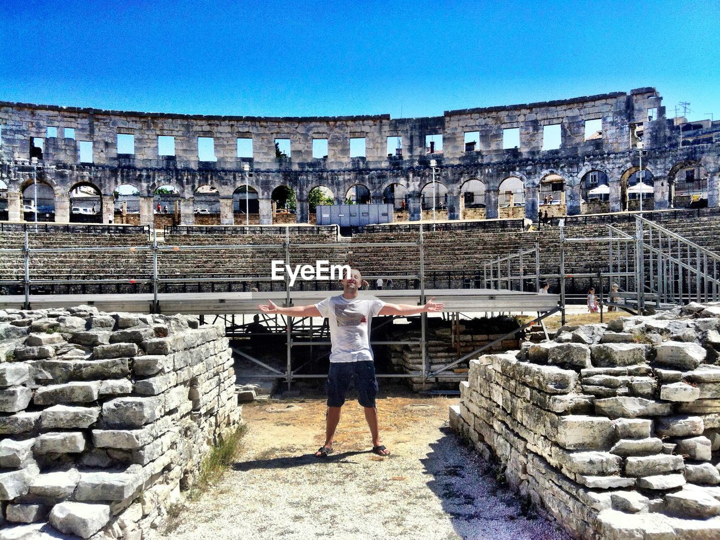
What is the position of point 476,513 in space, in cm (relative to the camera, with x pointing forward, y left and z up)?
(452, -95, -198)

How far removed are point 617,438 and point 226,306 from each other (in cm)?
682

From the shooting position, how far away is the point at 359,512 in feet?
15.0

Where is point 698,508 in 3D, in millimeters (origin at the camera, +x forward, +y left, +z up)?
(3337, -2033, -1431)

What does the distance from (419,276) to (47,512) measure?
6616 millimetres

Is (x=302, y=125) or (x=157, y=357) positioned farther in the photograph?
(x=302, y=125)

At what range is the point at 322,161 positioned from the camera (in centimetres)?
2972

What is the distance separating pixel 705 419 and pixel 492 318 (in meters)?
7.80

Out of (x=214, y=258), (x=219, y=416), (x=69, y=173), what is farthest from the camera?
(x=69, y=173)

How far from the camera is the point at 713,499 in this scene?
3403 mm

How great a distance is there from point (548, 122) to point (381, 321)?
779 inches

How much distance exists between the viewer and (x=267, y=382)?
9.74 metres

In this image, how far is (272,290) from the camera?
689 inches

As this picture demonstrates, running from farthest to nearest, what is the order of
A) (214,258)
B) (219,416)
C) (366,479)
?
(214,258)
(219,416)
(366,479)

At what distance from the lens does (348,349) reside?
5652 millimetres

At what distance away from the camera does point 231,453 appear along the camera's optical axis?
19.9ft

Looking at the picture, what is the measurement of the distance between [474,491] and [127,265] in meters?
17.9

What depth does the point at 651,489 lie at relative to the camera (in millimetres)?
3564

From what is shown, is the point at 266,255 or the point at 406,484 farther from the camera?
the point at 266,255

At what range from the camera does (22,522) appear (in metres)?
3.54

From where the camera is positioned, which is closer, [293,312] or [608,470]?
[608,470]

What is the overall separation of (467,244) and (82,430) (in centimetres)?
1899

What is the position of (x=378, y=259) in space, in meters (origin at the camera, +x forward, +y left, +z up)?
(21.14, -0.69, 0.40)
